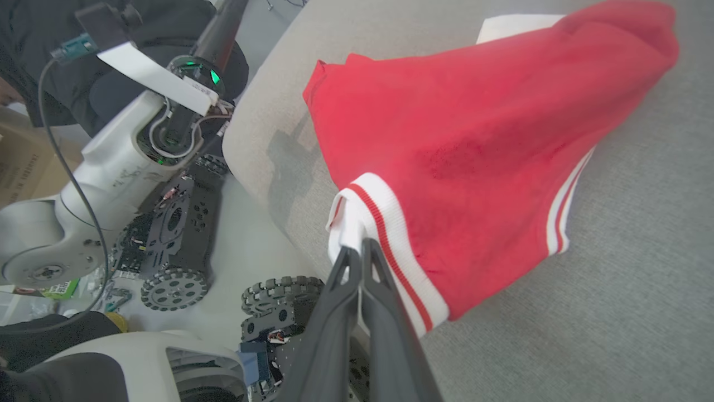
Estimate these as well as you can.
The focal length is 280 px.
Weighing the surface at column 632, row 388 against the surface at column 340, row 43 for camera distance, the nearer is the surface at column 632, row 388.
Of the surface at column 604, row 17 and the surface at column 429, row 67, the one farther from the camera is the surface at column 429, row 67.
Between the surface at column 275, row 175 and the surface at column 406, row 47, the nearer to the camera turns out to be the surface at column 406, row 47.
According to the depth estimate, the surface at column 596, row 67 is 16.0 centimetres from the camera.
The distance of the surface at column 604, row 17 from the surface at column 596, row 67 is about 5.4 centimetres.
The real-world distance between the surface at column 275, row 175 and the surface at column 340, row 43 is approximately 23.4 centimetres.
